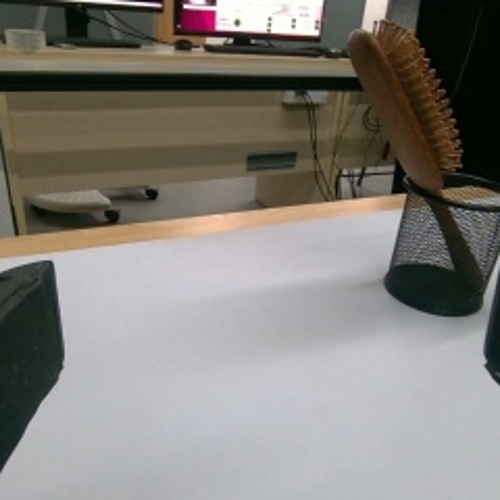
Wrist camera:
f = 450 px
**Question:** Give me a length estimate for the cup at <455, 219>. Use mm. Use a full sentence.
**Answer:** In the real world, the longest dimension of the cup at <455, 219> is about 123 mm.

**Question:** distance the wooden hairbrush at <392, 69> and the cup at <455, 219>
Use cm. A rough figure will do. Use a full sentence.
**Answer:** Taking depth into account, the wooden hairbrush at <392, 69> and the cup at <455, 219> are 12 cm apart.

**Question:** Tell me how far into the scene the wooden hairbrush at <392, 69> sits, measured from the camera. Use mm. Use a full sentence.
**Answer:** The z-distance from the camera to the wooden hairbrush at <392, 69> is 296 mm.

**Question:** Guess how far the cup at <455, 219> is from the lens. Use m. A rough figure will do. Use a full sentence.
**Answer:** From the viewpoint of this photo, the cup at <455, 219> is 0.34 m away.

